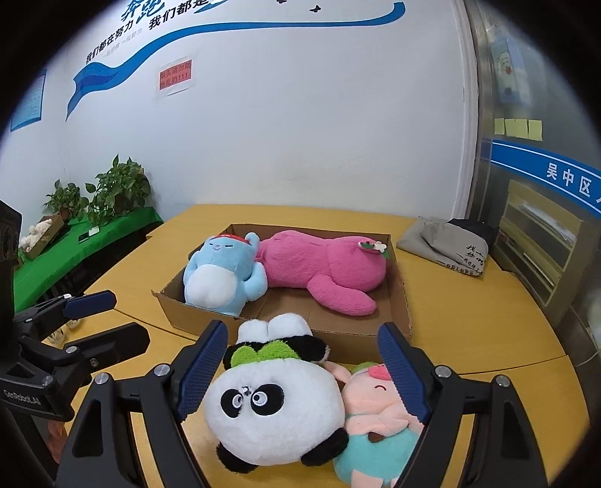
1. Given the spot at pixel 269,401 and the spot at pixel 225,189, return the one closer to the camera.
the spot at pixel 269,401
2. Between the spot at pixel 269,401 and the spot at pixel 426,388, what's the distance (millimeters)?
171 millimeters
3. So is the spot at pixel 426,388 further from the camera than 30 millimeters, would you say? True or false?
true
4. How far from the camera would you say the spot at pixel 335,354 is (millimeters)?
327 millimeters
